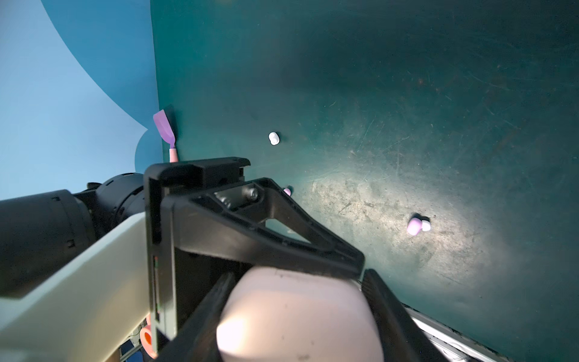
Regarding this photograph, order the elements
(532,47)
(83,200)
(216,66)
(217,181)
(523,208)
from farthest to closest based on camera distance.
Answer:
(216,66)
(523,208)
(532,47)
(83,200)
(217,181)

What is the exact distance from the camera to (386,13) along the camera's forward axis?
249mm

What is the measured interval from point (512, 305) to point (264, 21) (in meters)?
0.494

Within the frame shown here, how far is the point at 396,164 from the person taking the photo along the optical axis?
0.886ft

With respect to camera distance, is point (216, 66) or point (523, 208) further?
point (216, 66)

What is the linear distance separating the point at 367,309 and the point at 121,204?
0.172m

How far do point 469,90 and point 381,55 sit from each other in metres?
0.102

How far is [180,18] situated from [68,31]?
25.1 cm

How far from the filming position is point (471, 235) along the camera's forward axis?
9.38 inches

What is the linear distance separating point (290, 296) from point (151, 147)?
732mm

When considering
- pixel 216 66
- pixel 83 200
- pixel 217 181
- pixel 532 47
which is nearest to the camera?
pixel 217 181

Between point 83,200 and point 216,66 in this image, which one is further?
point 216,66

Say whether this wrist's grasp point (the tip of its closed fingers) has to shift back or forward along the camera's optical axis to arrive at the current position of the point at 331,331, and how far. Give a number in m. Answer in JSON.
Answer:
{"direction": "back", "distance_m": 0.023}

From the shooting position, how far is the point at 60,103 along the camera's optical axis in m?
0.482

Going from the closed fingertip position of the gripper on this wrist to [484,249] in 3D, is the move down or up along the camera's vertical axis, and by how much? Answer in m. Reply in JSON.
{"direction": "down", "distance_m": 0.041}

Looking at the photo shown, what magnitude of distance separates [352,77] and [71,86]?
652 mm

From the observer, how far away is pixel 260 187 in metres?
0.123

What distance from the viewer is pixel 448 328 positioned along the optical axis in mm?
270

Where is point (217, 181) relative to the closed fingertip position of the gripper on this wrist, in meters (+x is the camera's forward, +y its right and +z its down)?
(0.025, -0.042, -0.041)

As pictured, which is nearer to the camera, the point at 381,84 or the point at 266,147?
the point at 381,84

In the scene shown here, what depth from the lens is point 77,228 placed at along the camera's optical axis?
0.138 m

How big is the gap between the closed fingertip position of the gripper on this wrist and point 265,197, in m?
0.046

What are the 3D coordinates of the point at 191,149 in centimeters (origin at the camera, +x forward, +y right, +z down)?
(53.9, -26.6, -3.8)

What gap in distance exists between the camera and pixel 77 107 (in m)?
0.505

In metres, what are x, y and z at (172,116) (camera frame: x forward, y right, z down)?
(0.565, -0.331, -0.126)

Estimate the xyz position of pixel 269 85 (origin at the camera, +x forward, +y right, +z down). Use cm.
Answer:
(36.4, -3.9, -13.3)

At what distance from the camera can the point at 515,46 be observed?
0.639 ft
